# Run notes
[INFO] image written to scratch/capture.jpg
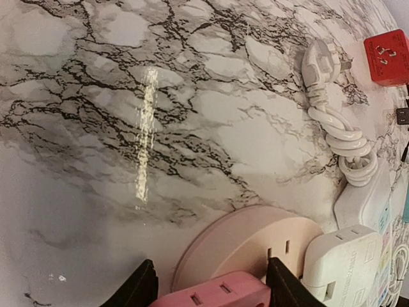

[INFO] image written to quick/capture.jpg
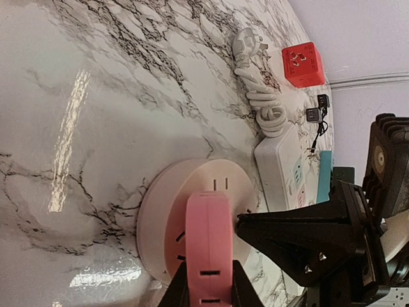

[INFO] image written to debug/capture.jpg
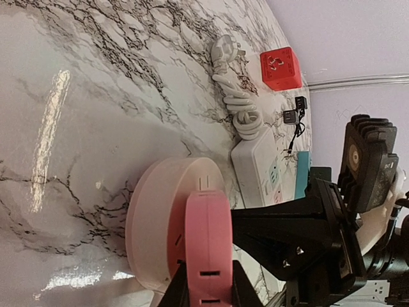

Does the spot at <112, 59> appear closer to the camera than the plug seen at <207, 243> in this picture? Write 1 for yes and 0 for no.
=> 0
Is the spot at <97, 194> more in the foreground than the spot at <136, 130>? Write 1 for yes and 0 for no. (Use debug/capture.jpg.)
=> 1
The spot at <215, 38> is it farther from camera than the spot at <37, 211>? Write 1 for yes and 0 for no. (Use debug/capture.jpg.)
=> 1
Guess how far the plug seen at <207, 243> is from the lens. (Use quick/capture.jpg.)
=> approx. 7.3 cm
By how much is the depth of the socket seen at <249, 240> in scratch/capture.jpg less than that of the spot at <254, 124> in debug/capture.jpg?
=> 15.4 cm
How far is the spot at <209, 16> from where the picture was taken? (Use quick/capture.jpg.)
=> approx. 18.6 cm
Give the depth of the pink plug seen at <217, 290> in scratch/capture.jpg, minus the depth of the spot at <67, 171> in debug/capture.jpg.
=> -3.3 cm
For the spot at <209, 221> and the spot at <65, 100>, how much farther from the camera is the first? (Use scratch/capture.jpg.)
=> approx. 3.3 cm
